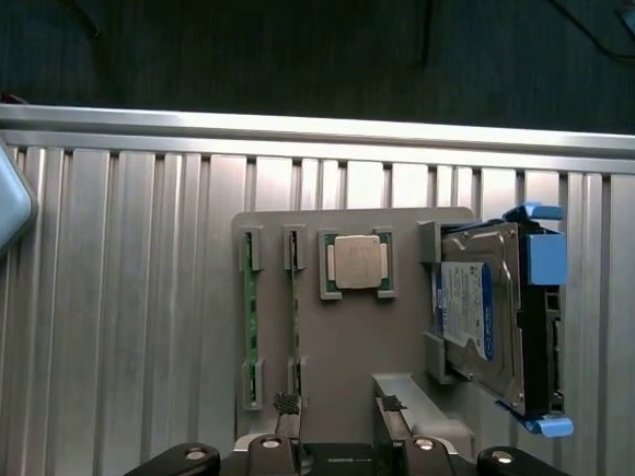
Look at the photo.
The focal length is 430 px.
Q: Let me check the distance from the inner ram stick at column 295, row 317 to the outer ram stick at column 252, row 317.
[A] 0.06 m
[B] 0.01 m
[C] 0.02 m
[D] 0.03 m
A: [D]
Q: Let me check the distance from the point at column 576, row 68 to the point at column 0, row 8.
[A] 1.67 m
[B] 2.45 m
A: [A]
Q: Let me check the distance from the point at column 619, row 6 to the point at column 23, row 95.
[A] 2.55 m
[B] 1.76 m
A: [B]
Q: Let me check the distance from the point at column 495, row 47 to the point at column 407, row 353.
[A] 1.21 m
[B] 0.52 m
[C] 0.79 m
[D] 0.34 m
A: [A]
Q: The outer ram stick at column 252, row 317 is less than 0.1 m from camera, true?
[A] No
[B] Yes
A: [A]
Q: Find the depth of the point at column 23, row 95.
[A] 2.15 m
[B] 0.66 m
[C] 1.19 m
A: [C]
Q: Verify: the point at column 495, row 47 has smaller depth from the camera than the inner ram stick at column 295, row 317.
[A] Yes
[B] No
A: [B]
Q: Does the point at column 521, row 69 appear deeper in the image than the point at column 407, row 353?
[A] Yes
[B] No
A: [A]
